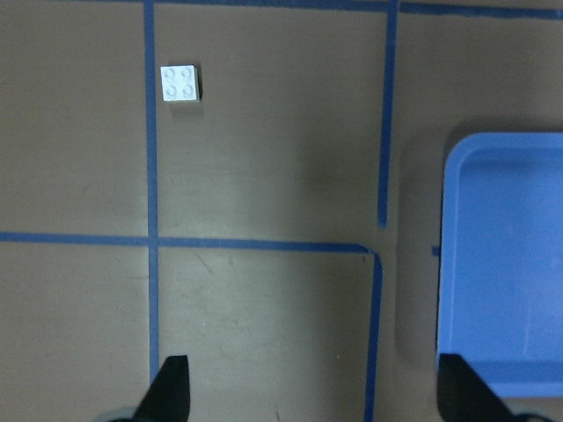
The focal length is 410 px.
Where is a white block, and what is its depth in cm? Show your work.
Location: (179, 78)
Edges: (162, 84), (197, 82)
Apparent size = sqrt((197 - 162)**2 + (84 - 82)**2) = 35 px
Real size ~ 3.5 cm
Distance from the camera = focal length * real size / apparent size = 410 * 3.5 / 35 = 41.0 cm
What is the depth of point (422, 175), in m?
0.420
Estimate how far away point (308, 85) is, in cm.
40.0
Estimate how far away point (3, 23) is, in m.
0.385
